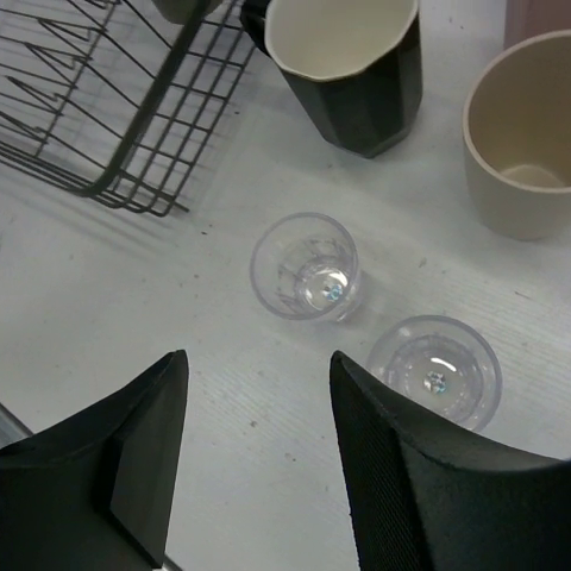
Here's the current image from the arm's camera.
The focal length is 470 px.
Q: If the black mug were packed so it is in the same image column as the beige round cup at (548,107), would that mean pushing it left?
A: no
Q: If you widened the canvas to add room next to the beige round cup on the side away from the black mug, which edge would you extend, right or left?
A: right
